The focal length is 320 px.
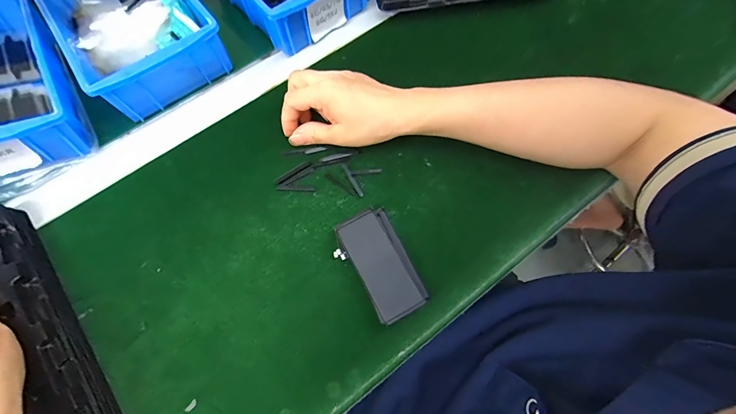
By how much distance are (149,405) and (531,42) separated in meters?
0.594

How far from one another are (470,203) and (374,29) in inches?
10.20

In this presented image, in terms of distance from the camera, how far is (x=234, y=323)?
282 mm

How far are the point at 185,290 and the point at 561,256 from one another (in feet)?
3.441

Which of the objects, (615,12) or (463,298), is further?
(615,12)

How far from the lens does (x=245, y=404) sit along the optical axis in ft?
0.860

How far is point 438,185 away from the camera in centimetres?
32.2

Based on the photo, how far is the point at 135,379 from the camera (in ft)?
0.880

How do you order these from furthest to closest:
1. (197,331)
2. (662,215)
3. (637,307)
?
(197,331) → (662,215) → (637,307)

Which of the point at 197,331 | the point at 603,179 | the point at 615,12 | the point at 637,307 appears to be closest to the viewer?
the point at 637,307

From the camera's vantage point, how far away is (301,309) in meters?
0.284

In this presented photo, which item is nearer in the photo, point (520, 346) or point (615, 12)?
point (520, 346)

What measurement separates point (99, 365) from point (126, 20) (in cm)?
34.9

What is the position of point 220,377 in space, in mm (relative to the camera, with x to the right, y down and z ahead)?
(-122, 141, 269)

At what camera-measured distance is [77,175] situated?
338 millimetres

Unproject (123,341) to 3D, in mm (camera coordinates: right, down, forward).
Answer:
(-209, 115, 278)

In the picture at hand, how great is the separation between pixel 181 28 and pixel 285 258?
28.0 cm

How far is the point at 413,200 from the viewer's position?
318 mm

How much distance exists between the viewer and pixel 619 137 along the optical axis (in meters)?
0.284

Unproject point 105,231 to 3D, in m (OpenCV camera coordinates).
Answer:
(-0.253, 0.024, 0.313)

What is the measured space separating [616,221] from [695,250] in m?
0.730

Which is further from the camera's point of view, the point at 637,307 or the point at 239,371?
the point at 239,371

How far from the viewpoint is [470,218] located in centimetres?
31.3
